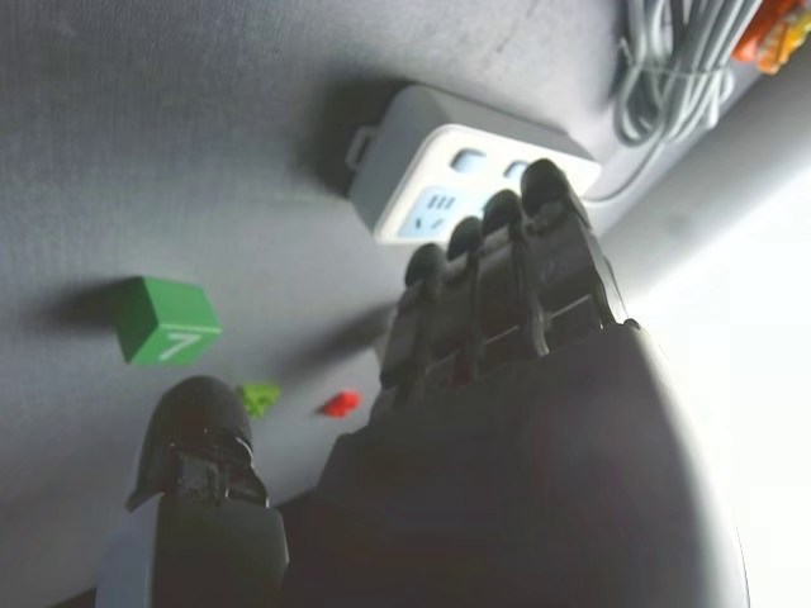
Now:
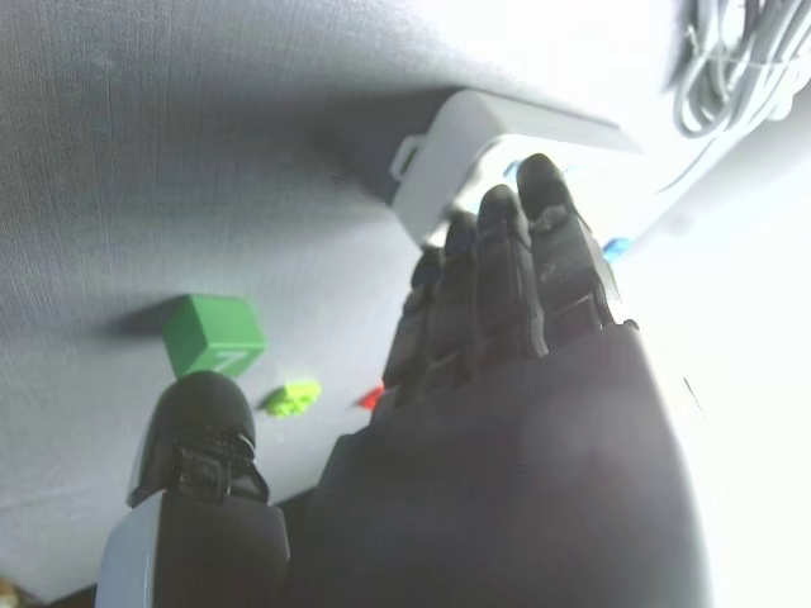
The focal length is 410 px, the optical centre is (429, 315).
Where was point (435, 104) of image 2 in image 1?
[386, 97]
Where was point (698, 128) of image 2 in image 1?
[637, 137]
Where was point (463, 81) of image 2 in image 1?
[412, 76]
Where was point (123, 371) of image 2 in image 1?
[71, 358]
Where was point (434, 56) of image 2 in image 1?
[384, 49]
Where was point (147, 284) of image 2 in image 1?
[99, 262]
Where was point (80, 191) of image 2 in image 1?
[34, 158]
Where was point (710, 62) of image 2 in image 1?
[644, 74]
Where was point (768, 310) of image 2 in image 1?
[713, 315]
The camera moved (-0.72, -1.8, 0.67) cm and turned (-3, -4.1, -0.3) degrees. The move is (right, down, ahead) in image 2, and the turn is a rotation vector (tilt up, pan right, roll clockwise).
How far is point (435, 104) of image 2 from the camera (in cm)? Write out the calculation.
In image 1: (386, 97)
Lens distortion: small
With the camera's turn undone = (386, 97) rotated by (3, 4.1, 0.3) degrees = (416, 70)
Disparity in y = 70 − 104 = -34 px
Pixels from centre = 70 − 315 = -245 px
Depth = (focal length × move down − pixels from centre × move ahead) / disparity = (410 × (-1.8) − (-245) × 0.67) / (-34) = (-738 − (-164.15)) / (-34) = -573.85 / (-34) = 16.9 cm
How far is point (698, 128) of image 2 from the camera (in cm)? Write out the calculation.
In image 1: (637, 137)
Lens distortion: small
With the camera's turn undone = (637, 137) rotated by (3, 4.1, 0.3) degrees = (682, 104)
Disparity in y = 104 − 128 = -24 px
Pixels from centre = 104 − 315 = -211 px
Depth = (focal length × move down − pixels from centre × move ahead) / disparity = (410 × (-1.8) − (-211) × 0.67) / (-24) = (-738 − (-141.37)) / (-24) = -596.63 / (-24) = 24.9 cm
